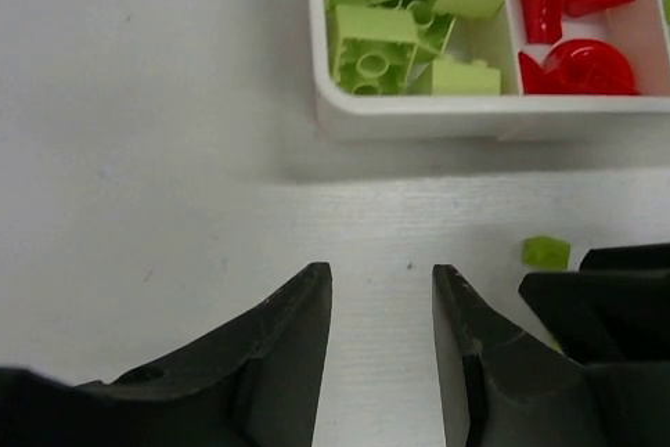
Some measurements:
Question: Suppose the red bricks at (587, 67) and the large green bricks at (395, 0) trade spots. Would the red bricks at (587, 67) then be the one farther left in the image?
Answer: yes

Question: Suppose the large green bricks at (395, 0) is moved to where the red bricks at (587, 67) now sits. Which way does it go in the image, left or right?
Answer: right

